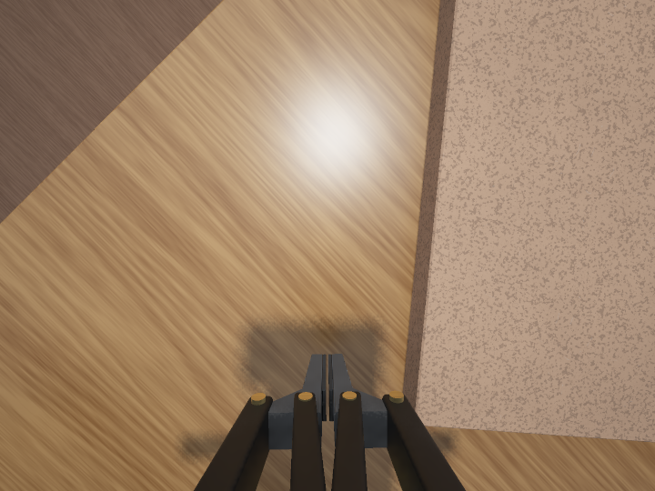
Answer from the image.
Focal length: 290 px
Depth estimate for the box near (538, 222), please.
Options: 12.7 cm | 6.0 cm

12.7 cm

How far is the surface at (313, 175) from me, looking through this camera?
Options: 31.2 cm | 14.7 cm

14.7 cm

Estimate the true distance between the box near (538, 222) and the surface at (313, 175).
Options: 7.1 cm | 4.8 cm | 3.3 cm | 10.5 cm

10.5 cm

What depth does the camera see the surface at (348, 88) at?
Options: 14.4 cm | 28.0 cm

14.4 cm

